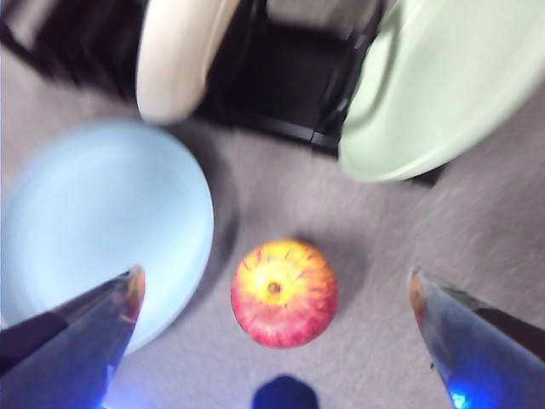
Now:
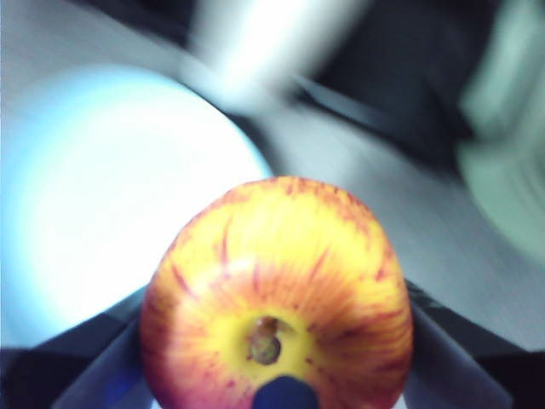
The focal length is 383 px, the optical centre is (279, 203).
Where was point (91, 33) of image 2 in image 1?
[81, 103]
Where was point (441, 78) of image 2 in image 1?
[321, 94]
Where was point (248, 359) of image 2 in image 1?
moved
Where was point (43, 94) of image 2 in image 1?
[48, 148]
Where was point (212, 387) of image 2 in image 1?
on the gripper
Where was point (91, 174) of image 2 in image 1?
[82, 198]
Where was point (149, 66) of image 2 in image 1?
[122, 118]
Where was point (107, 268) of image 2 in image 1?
[94, 264]
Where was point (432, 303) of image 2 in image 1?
on the gripper
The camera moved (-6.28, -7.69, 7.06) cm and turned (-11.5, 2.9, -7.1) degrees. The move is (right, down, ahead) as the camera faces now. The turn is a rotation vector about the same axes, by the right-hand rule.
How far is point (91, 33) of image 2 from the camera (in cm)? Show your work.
Match in image 1: (81, 103)
Lens distortion: small
Without the rotation = (81, 103) rotated by (11.5, -2.9, 7.1) degrees = (58, -18)
Shift in y = -18 - 33 = -51 px
Pixels from centre = -18 - 203 = -221 px
Depth = (focal length * move down - pixels from centre * move ahead) / shift = (383 * (-7.69) - (-221) * 7.06) / (-51) = (-2945.27 - (-1560.26)) / (-51) = -1385.01 / (-51) = 27.2 cm
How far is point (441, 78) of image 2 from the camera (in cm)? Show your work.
Match in image 1: (321, 94)
Lens distortion: small
Without the rotation = (321, 94) rotated by (11.5, -2.9, 7.1) degrees = (323, 11)
Shift in x = 323 - 441 = -118 px
Pixels from centre = 323 - 279 = 44 px
Depth = (focal length * move right - pixels from centre * move ahead) / shift = (383 * (-6.28) - 44 * 7.06) / (-118) = (-2405.24 - 310.64) / (-118) = -2715.88 / (-118) = 23.0 cm
